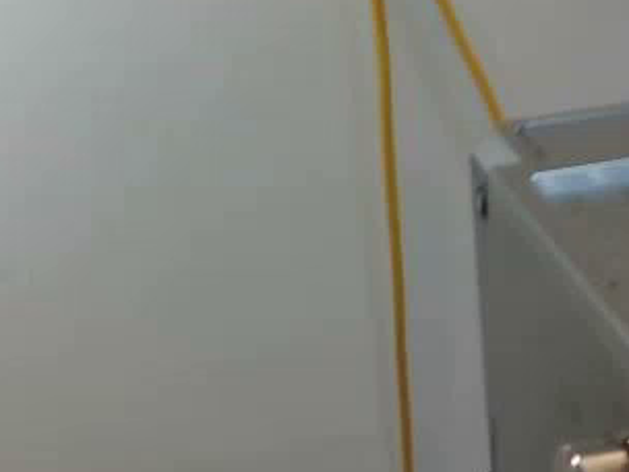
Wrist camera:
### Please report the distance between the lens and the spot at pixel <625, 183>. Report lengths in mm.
433 millimetres

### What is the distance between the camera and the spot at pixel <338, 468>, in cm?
129.3 centimetres

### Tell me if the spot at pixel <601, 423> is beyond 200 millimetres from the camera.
yes

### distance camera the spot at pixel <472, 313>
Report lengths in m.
1.247 metres

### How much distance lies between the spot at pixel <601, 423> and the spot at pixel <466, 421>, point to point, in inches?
37.6 inches

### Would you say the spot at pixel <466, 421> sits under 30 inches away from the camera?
no

